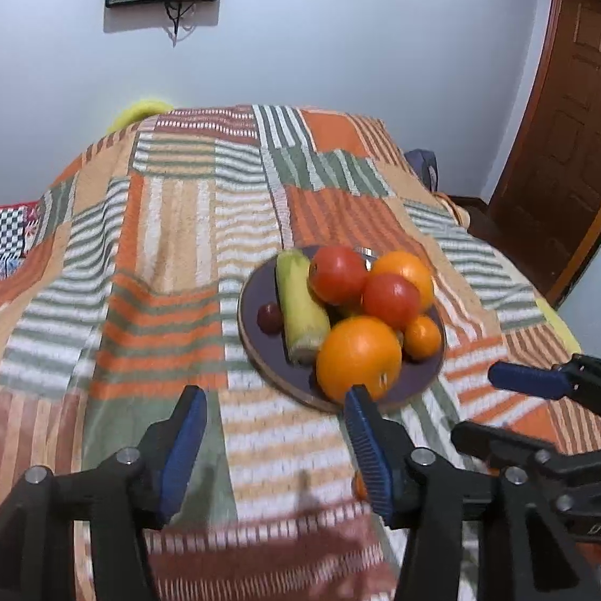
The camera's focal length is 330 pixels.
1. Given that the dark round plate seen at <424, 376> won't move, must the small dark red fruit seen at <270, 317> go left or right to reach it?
right
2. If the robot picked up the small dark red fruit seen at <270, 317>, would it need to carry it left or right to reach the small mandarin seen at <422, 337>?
right
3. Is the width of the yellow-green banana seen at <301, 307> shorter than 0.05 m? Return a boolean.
true
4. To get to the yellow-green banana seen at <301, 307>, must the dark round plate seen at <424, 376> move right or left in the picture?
left
